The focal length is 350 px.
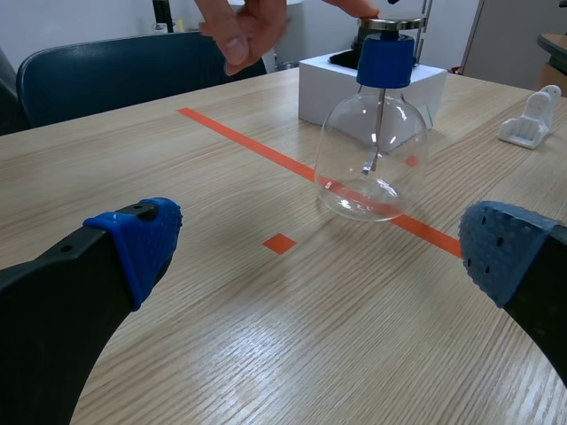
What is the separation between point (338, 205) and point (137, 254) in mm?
219

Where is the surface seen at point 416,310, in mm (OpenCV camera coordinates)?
(85, 60, 227)

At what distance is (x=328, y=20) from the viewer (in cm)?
244.7

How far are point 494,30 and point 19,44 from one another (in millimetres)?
1983

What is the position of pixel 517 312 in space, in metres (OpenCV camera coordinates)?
(0.057, 0.023, 0.085)

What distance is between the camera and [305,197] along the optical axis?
1.098 feet

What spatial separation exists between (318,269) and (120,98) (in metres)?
0.483

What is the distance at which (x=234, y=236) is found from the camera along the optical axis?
0.284 meters

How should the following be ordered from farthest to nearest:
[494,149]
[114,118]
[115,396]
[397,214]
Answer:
[114,118] > [494,149] > [397,214] > [115,396]

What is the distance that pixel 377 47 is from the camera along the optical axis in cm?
24.0

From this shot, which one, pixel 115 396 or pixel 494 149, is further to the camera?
pixel 494 149

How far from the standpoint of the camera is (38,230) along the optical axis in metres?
0.285

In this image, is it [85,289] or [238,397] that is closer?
[85,289]

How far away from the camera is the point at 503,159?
40.9cm

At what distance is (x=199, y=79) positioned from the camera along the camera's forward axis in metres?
0.640

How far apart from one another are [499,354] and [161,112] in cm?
49.8

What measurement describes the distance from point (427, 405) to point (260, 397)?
0.283ft

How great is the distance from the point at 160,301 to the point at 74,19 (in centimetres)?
157.2

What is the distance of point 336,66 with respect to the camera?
435 mm

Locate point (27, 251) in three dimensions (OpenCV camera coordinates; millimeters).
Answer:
(-198, 25, 264)

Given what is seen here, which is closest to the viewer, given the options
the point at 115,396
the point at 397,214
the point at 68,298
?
the point at 68,298

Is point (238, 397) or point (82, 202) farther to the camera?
point (82, 202)

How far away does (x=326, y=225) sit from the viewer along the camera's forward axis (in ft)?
0.980
